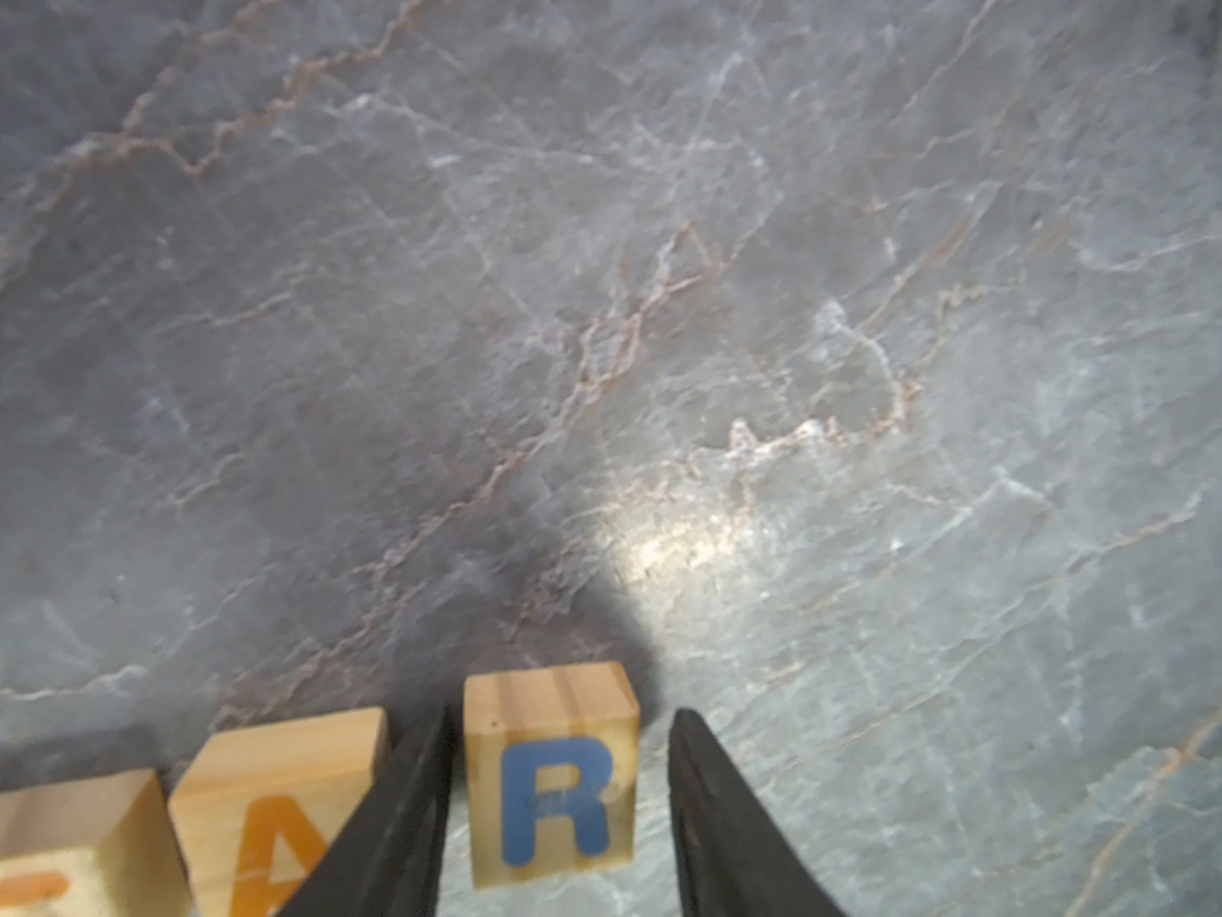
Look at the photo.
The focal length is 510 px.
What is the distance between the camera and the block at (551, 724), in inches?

It's about 3.3 in away.

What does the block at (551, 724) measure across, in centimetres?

Around 2.8 cm, I'd say.

